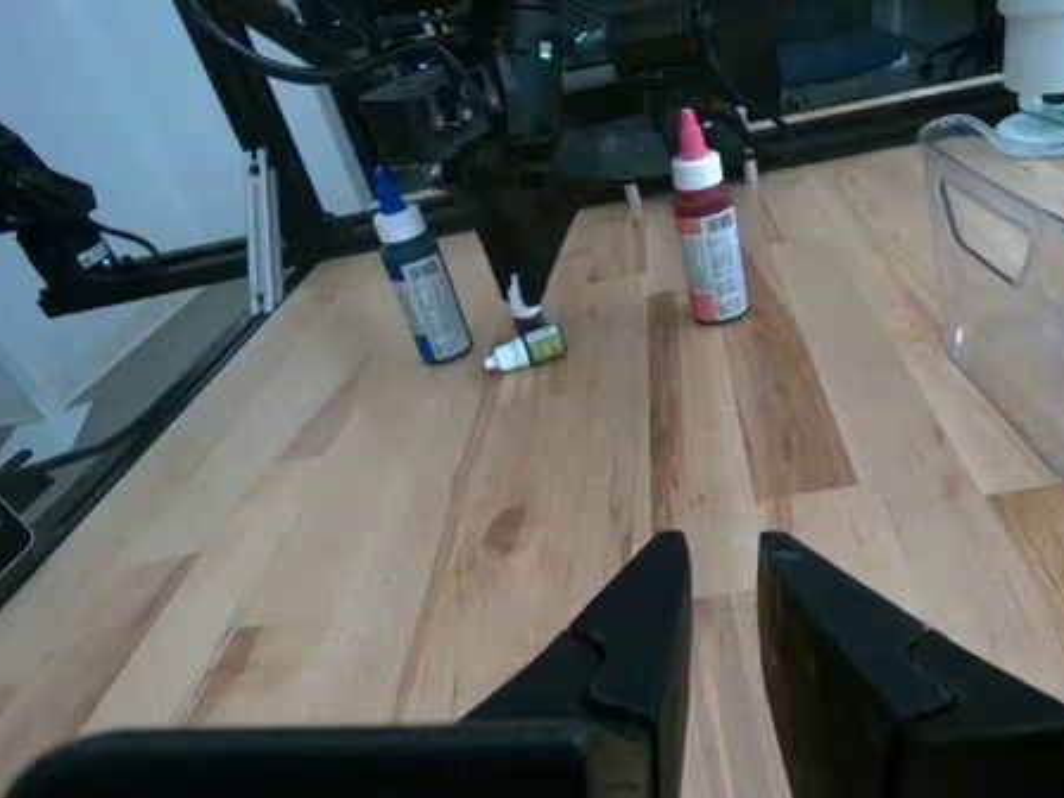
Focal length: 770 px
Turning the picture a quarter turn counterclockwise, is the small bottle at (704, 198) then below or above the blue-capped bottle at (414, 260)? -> Above
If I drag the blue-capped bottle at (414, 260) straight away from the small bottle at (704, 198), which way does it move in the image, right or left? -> Left
